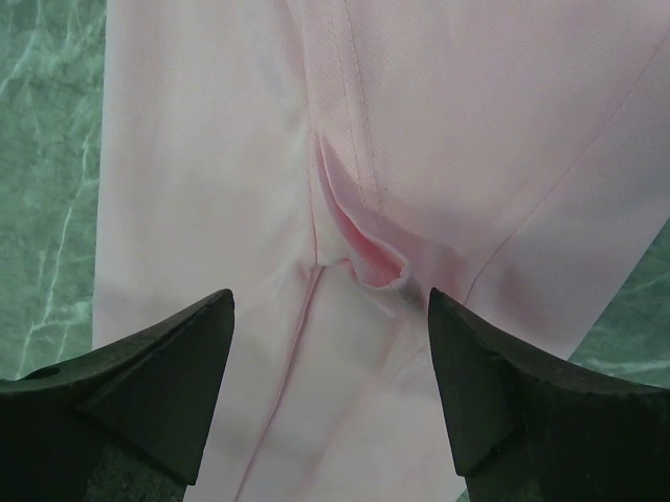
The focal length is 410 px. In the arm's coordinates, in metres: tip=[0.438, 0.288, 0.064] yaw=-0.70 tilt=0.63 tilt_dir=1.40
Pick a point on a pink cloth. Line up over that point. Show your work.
Pink cloth: at (327, 159)
Spot straight below the gripper: (368, 257)
Gap right in the image: about -0.019 m
Gap up in the image: about 0.044 m
Image right, in the arm's axes = (cos(yaw), sin(yaw)) = (cos(-0.70), sin(-0.70)) = (0.765, -0.644)
Image up, in the arm's axes = (-sin(yaw), cos(yaw)) = (0.644, 0.765)
Move = gap right * image right + gap up * image up = -0.019 * (0.765, -0.644) + 0.044 * (0.644, 0.765) = (0.014, 0.046) m
Goal = tip + move = (0.438, 0.288) + (0.014, 0.046) = (0.452, 0.334) m
Distance to move = sqrt(0.014^2 + 0.046^2) = 0.048 m
Lined up already (within 0.02 m)? 0.048 >= 0.02, so no
